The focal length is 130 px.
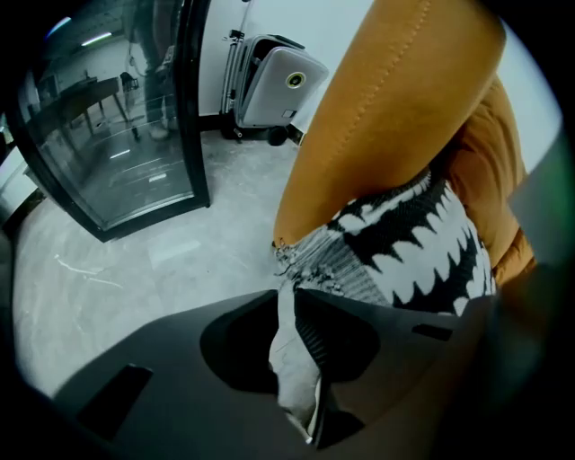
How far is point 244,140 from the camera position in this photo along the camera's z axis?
69.4 centimetres

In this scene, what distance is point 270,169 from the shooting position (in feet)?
2.060

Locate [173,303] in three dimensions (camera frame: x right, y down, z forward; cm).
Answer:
(-29.0, 20.0, 26.4)

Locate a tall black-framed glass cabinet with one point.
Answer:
(118, 118)

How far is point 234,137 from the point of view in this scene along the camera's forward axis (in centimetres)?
65.1

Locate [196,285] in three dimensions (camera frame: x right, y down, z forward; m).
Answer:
(-0.238, 0.158, 0.306)

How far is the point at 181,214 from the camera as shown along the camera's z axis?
14.81 inches

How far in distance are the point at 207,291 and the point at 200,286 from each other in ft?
0.080

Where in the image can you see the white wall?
(216, 35)

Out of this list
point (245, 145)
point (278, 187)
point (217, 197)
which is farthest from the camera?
point (245, 145)

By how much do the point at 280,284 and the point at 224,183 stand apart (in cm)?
42.7

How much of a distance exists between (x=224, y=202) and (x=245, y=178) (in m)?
0.159

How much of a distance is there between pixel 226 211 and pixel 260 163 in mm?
325

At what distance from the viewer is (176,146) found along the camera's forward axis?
0.220m

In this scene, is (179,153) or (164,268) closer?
(179,153)

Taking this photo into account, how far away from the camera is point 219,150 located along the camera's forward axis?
0.593 m

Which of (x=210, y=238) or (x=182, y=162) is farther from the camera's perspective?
(x=210, y=238)

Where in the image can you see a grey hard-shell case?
[280,84]

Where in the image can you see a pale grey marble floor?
[135, 269]

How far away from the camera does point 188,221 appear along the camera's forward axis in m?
0.378

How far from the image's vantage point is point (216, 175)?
19.85 inches

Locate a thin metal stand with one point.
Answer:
(233, 64)
